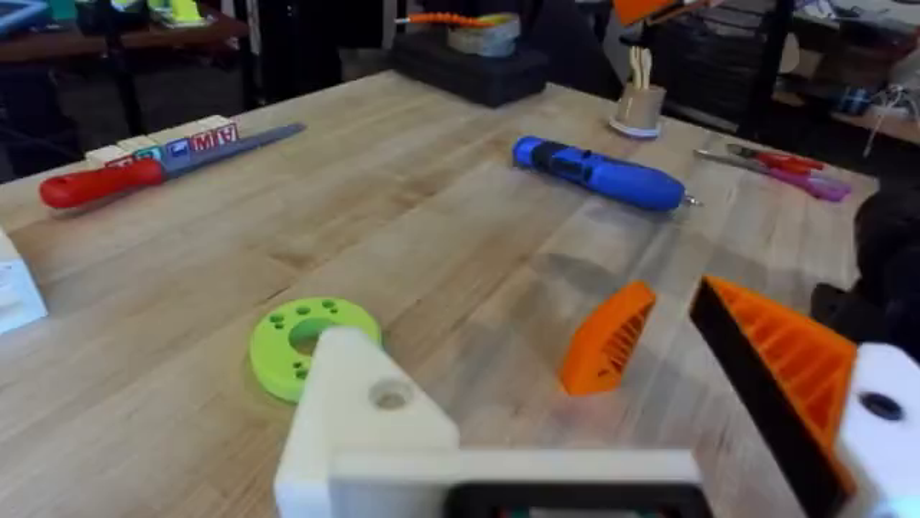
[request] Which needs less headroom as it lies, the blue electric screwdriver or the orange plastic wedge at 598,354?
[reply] the blue electric screwdriver
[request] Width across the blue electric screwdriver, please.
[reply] around 42 millimeters
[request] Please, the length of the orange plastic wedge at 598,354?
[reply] around 88 millimeters
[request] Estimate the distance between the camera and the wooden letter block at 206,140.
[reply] around 586 millimeters
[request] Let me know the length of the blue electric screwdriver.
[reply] around 229 millimeters
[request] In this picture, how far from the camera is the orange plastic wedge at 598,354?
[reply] around 349 millimeters
